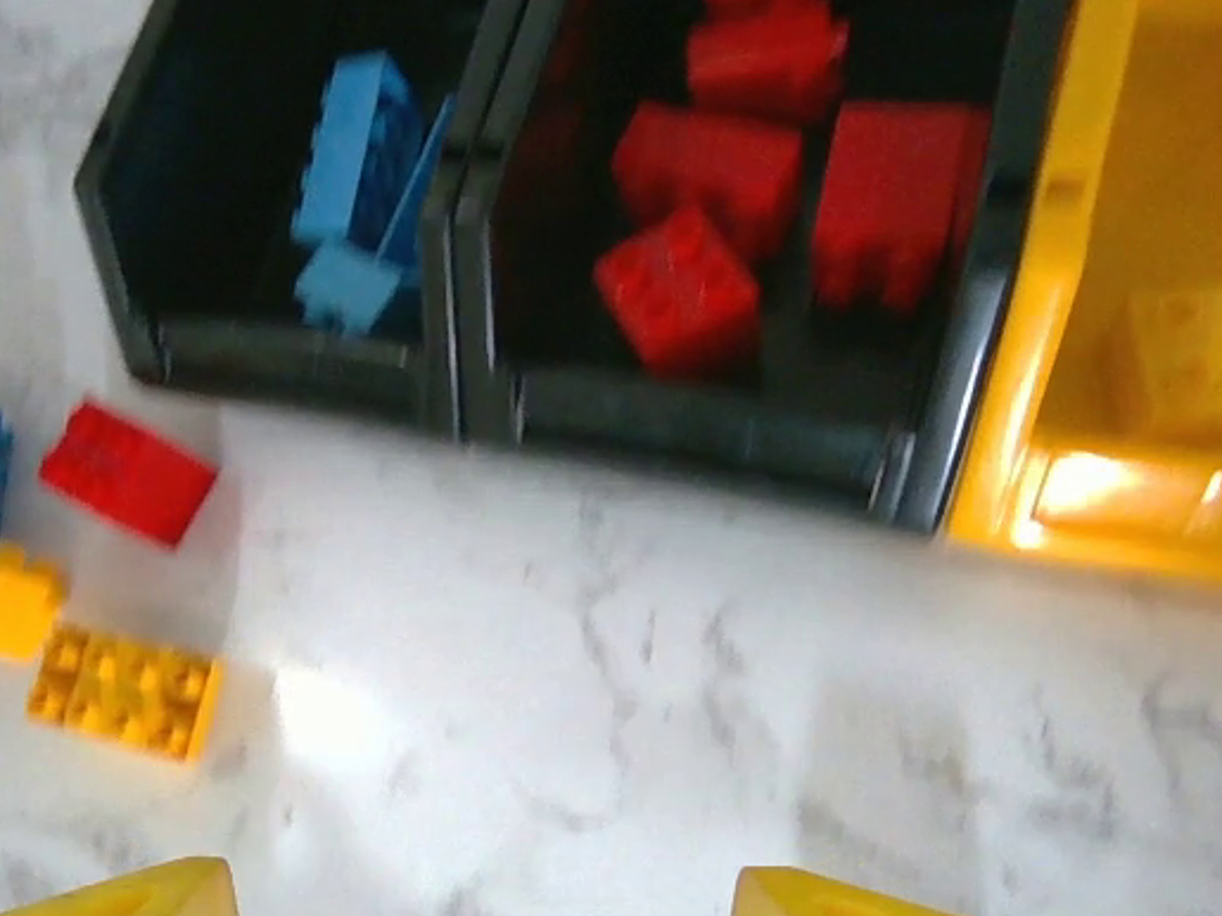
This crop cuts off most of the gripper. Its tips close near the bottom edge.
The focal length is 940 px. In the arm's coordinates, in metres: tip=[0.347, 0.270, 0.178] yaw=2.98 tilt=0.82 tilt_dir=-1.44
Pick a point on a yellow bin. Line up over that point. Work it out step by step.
Yellow bin: pixel (1073, 281)
Where the gripper would land: (676, 898)
Error right in the image ≈ 0.091 m
Error up in the image ≈ 0.110 m
Image right, in the arm's axes = (cos(yaw), sin(yaw)) = (cos(2.98), sin(2.98)) = (-0.987, 0.161)
Image up, in the arm's axes = (-sin(yaw), cos(yaw)) = (-0.161, -0.987)
Move = error right × image right + error up × image up = 0.091 × (-0.987, 0.161) + 0.110 × (-0.161, -0.987) = (-0.108, -0.094) m
Target = tip + move = (0.347, 0.270) + (-0.108, -0.094) = (0.239, 0.176) m
Distance to move = √((-0.108)² + (-0.094)²) = 0.143 m
Lined up to begin with (within 0.02 m)? 0.143 ≥ 0.02, so no
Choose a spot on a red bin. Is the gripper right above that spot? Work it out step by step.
Red bin: pixel (694, 414)
Where the gripper would land: (676, 898)
Error right in the image ≈ 0.017 m
Error up in the image ≈ 0.111 m
Image right, in the arm's axes = (cos(yaw), sin(yaw)) = (cos(2.98), sin(2.98)) = (-0.987, 0.161)
Image up, in the arm's axes = (-sin(yaw), cos(yaw)) = (-0.161, -0.987)
Move = error right × image right + error up × image up = 0.017 × (-0.987, 0.161) + 0.111 × (-0.161, -0.987) = (-0.035, -0.107) m
Target = tip + move = (0.347, 0.270) + (-0.035, -0.107) = (0.312, 0.163) m
Distance to move = √((-0.035)² + (-0.107)²) = 0.113 m
Lined up (within 0.02 m)? 0.113 ≥ 0.02, so no
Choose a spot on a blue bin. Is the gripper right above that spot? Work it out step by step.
Blue bin: pixel (278, 354)
Where the gripper would land: (676, 898)
Error right in the image ≈ -0.099 m
Error up in the image ≈ 0.150 m
Image right, in the arm's axes = (cos(yaw), sin(yaw)) = (cos(2.98), sin(2.98)) = (-0.987, 0.161)
Image up, in the arm's axes = (-sin(yaw), cos(yaw)) = (-0.161, -0.987)
Move = error right × image right + error up × image up = -0.099 × (-0.987, 0.161) + 0.150 × (-0.161, -0.987) = (0.074, -0.164) m
Target = tip + move = (0.347, 0.270) + (0.074, -0.164) = (0.421, 0.106) m
Distance to move = √(0.074² + (-0.164)²) = 0.180 m
Lined up (within 0.02 m)? 0.180 ≥ 0.02, so no
